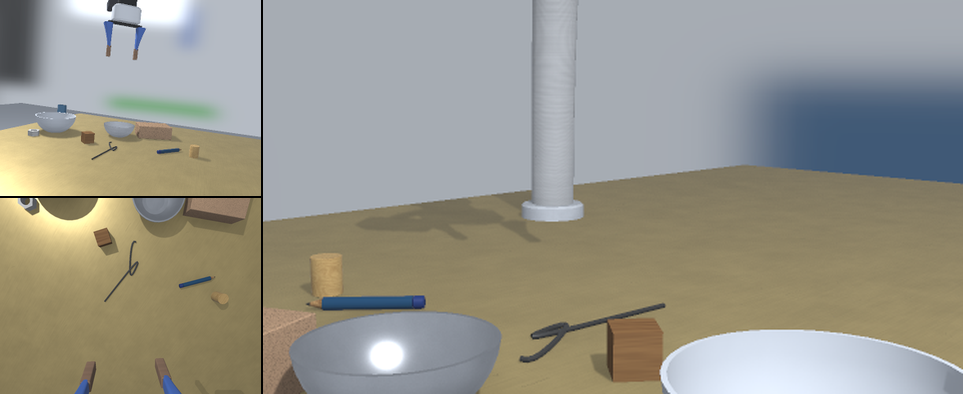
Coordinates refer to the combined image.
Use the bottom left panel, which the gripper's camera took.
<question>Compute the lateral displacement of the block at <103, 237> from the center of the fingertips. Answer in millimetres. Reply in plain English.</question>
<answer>The side-to-side move that centers the gripper on the block at <103, 237> is 46 millimeters to the left.</answer>
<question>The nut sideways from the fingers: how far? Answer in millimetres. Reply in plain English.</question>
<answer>The side offset from the fingertips to the nut works out to 210 millimeters to the left.</answer>
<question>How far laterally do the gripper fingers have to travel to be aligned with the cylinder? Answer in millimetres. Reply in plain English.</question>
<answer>The TCP must translate sideways to align with the cylinder, by 245 millimeters to the right.</answer>
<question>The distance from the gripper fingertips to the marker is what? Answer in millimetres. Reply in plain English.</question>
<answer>Measured at the fingertips, my distance to the marker is 322 millimeters.</answer>
